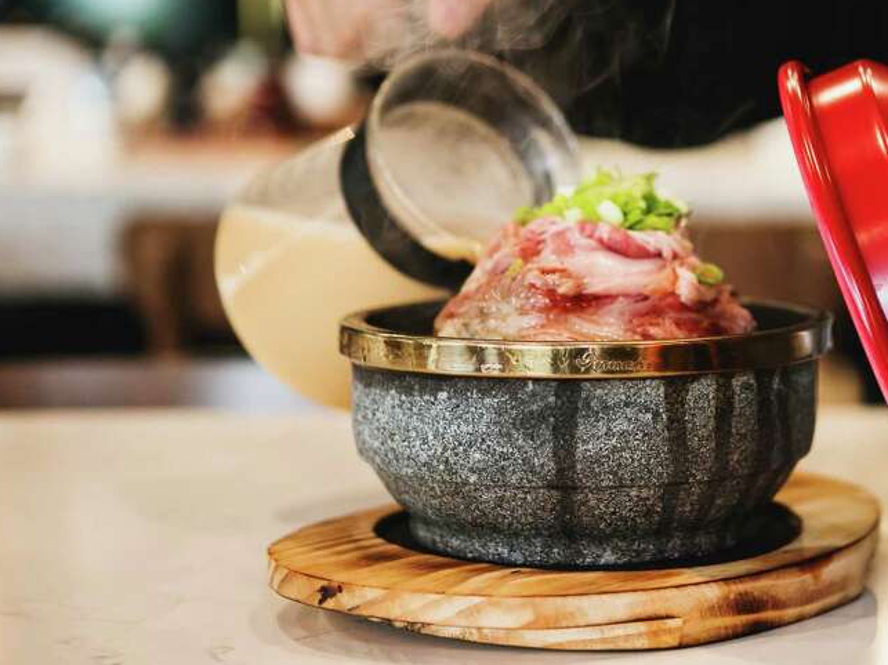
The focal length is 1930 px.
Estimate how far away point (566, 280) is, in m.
0.733
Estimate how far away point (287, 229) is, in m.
0.866
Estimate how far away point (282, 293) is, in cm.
86.6
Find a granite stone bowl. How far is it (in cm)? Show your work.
Position in the image: (582, 435)
Edge pixels: (358, 435), (809, 435)
Size in pixels = 809 − 358 = 451 px
Actual size ≈ 16.5 cm
Depth = focal length × actual size ÷ size in pixels = 1930 × 16.5 ÷ 451 = 70.6 cm
